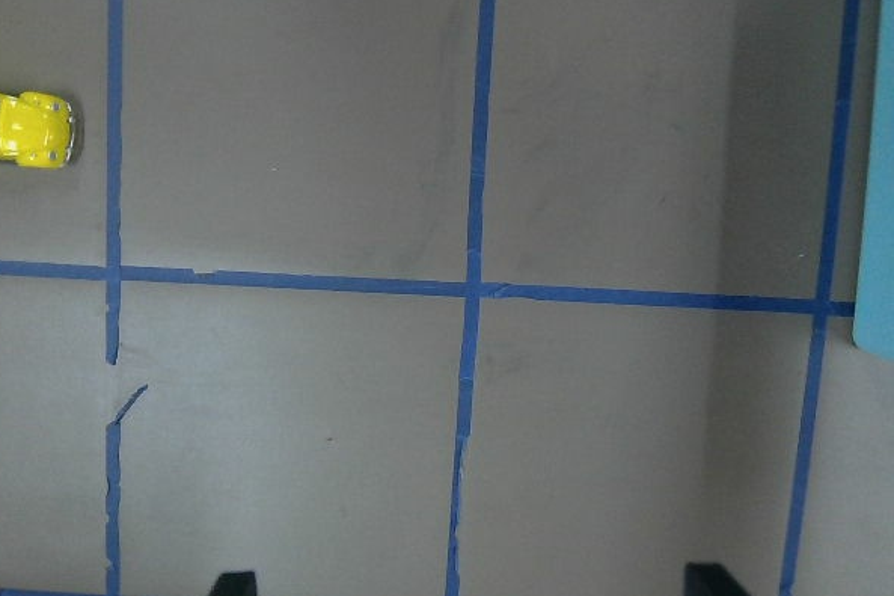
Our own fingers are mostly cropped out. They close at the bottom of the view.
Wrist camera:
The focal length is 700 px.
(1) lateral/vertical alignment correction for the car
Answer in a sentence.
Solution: Shift it 10.2 in to the left and 6.0 in up.
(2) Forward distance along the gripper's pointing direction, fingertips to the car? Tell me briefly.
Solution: About 11.9 in, forward only.
